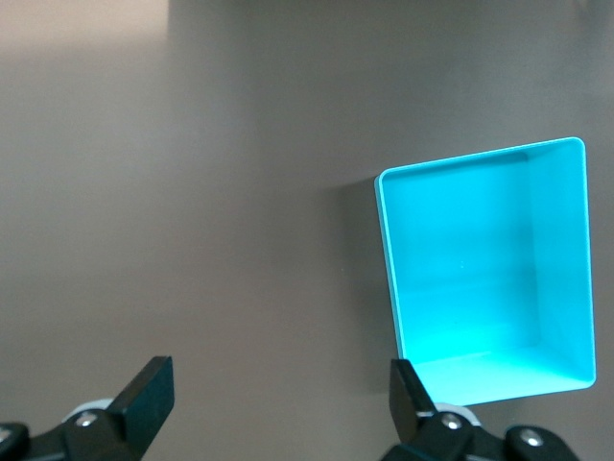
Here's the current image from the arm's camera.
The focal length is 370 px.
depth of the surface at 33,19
20.1 inches

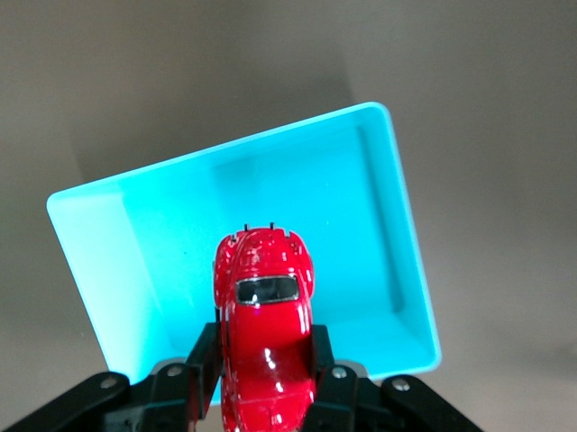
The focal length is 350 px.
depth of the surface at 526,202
13.9 inches

